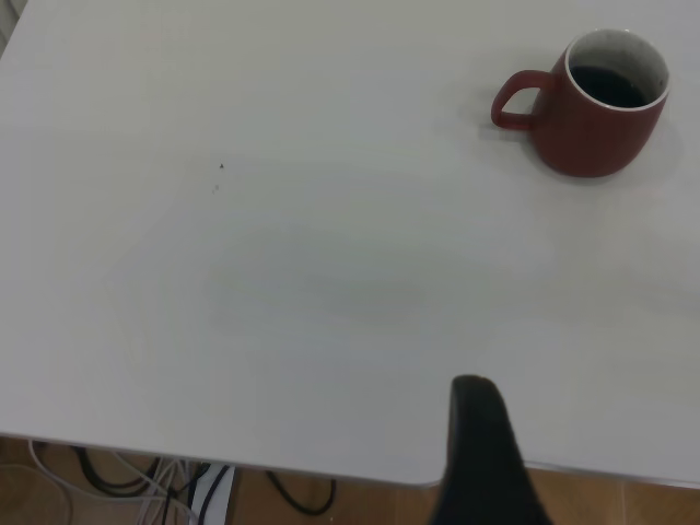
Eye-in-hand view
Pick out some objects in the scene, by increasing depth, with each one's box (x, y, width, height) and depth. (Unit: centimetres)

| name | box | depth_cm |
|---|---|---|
| red mug | [491, 30, 178, 147] | 53.6 |
| black cable | [71, 446, 89, 52] | 148.0 |
| black cable | [162, 463, 48, 62] | 150.1 |
| white cable | [177, 460, 14, 26] | 152.3 |
| white cable | [137, 460, 37, 65] | 152.3 |

